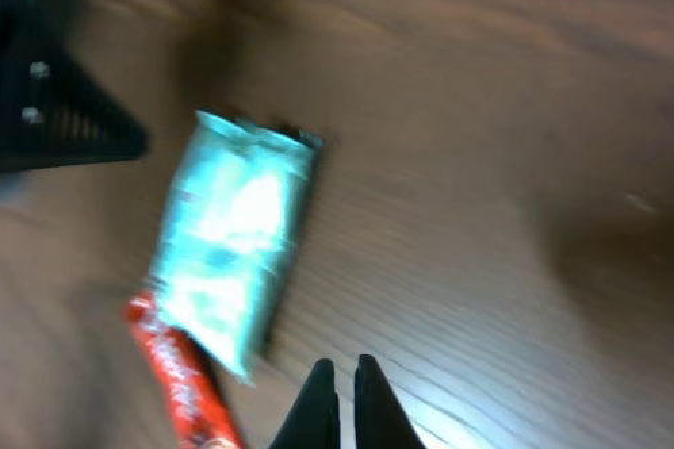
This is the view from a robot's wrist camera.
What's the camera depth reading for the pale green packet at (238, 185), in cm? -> Looks like 22.6 centimetres.
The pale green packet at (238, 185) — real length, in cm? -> 12.0 centimetres.
